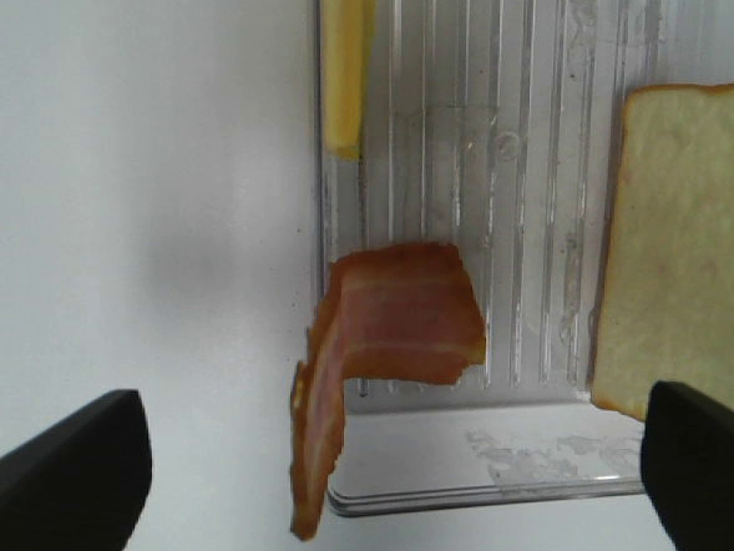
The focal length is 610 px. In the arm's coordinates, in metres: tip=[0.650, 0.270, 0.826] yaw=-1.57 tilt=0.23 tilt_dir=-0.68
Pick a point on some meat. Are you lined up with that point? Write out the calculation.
Meat: pixel (396, 317)
Where the gripper would land: (356, 320)
Gap right in the picture ≈ 0.014 m
Gap up in the picture ≈ 0.000 m
Picture right, in the arm's axes = (cos(yaw), sin(yaw)) = (cos(-1.57), sin(-1.57)) = (0.001, -1.000)
Picture up, in the arm's axes = (-sin(yaw), cos(yaw)) = (1.000, 0.001)
Move = gap right · picture right + gap up · picture up = 0.014 · (0.001, -1.000) + 0.000 · (1.000, 0.001) = (0.000, -0.014) m
Target = tip + move = (0.650, 0.270) + (0.000, -0.014) = (0.650, 0.256) m
Distance to move = √(0.000² + (-0.014)²) = 0.014 m
Lined up (within 0.02 m)? 0.014 < 0.02, so yes
